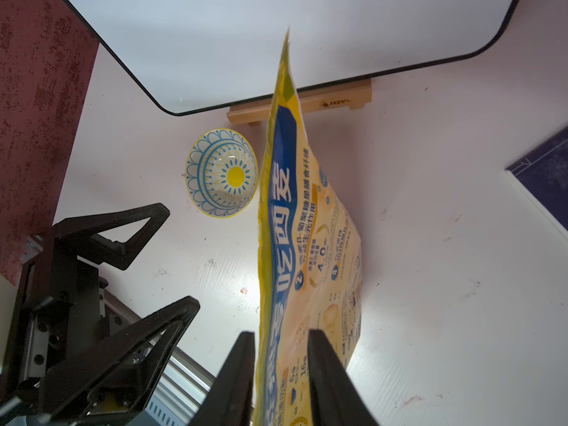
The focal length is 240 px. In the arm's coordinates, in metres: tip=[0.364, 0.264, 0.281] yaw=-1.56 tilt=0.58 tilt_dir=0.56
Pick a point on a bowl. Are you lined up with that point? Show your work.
Bowl: pixel (222, 173)
Where the gripper would land: (279, 344)
Offset right in the image ≈ -0.187 m
Offset up in the image ≈ 0.110 m
Image right, in the arm's axes = (cos(yaw), sin(yaw)) = (cos(-1.56), sin(-1.56)) = (0.011, -1.000)
Image up, in the arm's axes = (-sin(yaw), cos(yaw)) = (1.000, 0.011)
Move = offset right × image right + offset up × image up = -0.187 × (0.011, -1.000) + 0.110 × (1.000, 0.011) = (0.108, 0.188) m
Goal = tip + move = (0.364, 0.264) + (0.108, 0.188) = (0.472, 0.452) m
Distance to move = √(0.108² + 0.188²) = 0.217 m
Lined up (within 0.02 m)? 0.217 ≥ 0.02, so no
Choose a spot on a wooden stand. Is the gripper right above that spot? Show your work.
Wooden stand: pixel (351, 95)
Where the gripper would land: (279, 344)
Offset right in the image ≈ 0.020 m
Offset up in the image ≈ 0.182 m
Image right, in the arm's axes = (cos(yaw), sin(yaw)) = (cos(-1.56), sin(-1.56)) = (0.011, -1.000)
Image up, in the arm's axes = (-sin(yaw), cos(yaw)) = (1.000, 0.011)
Move = offset right × image right + offset up × image up = 0.020 × (0.011, -1.000) + 0.182 × (1.000, 0.011) = (0.182, -0.018) m
Goal = tip + move = (0.364, 0.264) + (0.182, -0.018) = (0.546, 0.246) m
Distance to move = √(0.182² + (-0.018)²) = 0.183 m
Lined up (within 0.02 m)? 0.183 ≥ 0.02, so no
